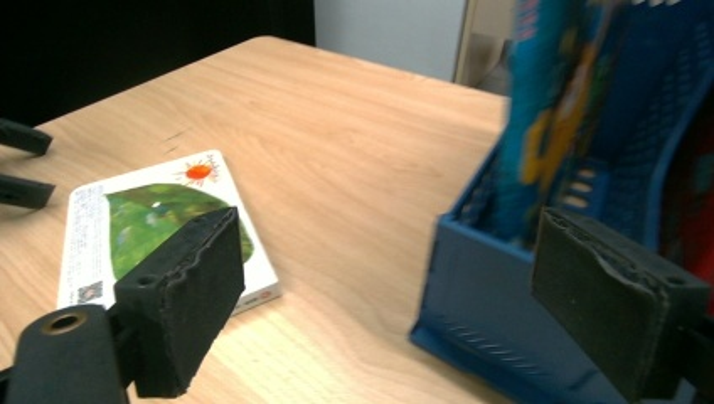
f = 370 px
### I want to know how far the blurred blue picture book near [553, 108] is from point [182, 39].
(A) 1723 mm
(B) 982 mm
(A) 1723 mm

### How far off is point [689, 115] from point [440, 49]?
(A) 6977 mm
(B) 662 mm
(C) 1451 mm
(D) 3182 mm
(C) 1451 mm

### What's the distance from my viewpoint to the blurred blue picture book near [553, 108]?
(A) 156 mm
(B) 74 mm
(A) 156 mm

